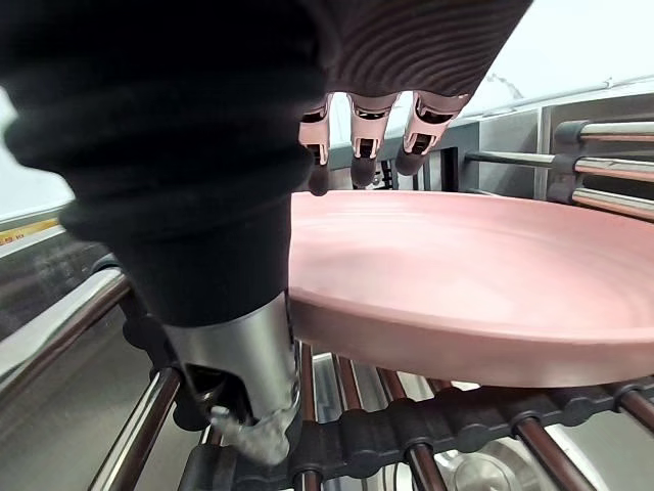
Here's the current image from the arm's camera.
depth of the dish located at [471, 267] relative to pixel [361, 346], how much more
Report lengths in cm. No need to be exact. 9 centimeters
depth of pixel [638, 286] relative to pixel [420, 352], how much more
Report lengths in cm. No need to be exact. 5 centimeters
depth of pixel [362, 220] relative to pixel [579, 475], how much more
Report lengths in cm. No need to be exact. 16 centimeters
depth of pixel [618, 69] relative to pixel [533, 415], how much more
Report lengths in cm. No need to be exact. 37 centimeters
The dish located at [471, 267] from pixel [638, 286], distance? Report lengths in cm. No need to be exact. 7 centimeters
